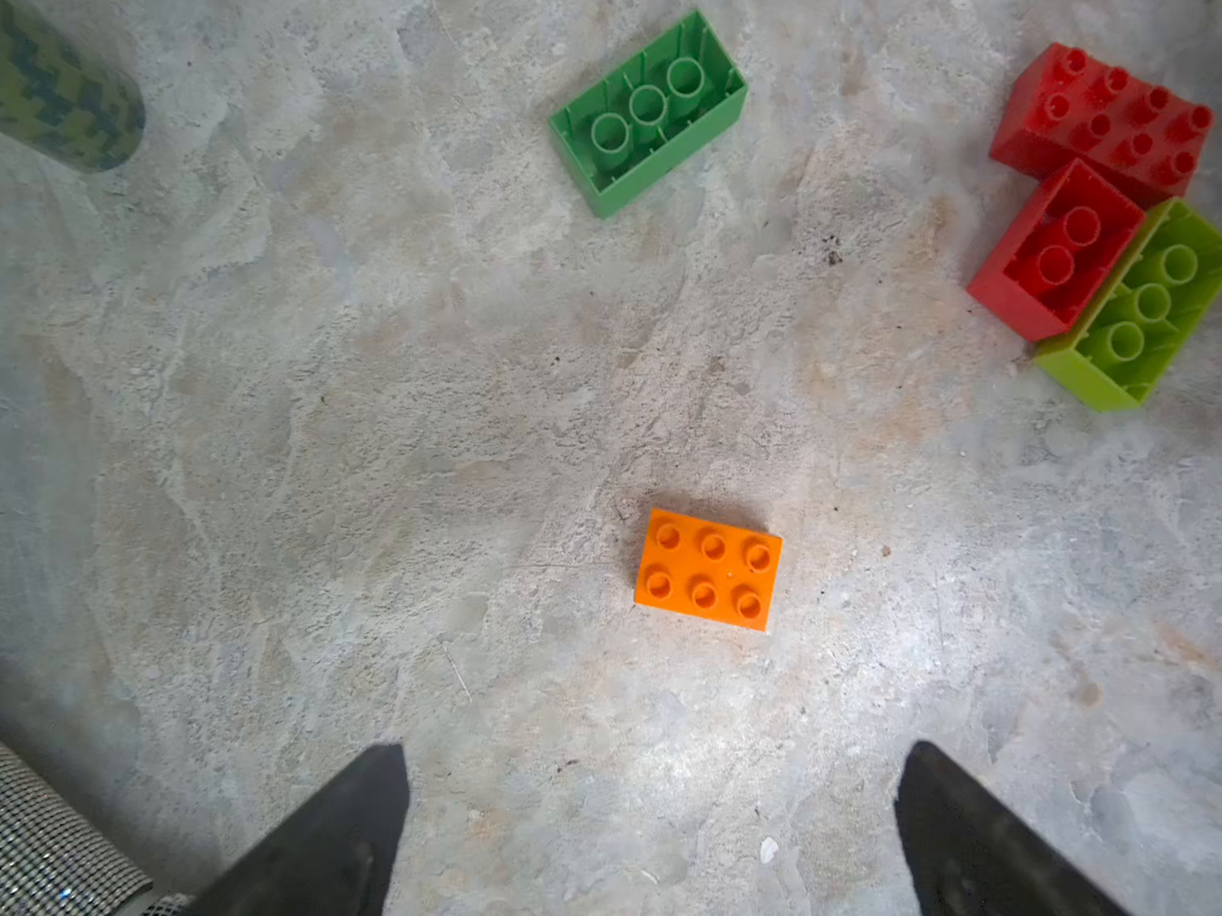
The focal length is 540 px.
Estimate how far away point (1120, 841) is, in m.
0.206
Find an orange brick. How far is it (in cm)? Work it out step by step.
Position in the image: (709, 565)
Opposite edges: (642, 555), (774, 584)
Apparent size = √((774 − 642)² + (584 − 555)²) = 135 px
True size ≈ 4.7 cm
Distance from the camera = focal length × true size ÷ apparent size = 540 × 4.7 ÷ 135 = 18.8 cm
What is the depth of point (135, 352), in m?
0.203
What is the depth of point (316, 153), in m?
0.205
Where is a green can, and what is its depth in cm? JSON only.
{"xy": [27, 105], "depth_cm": 17.2}
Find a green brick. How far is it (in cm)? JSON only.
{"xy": [644, 118], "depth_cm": 19.5}
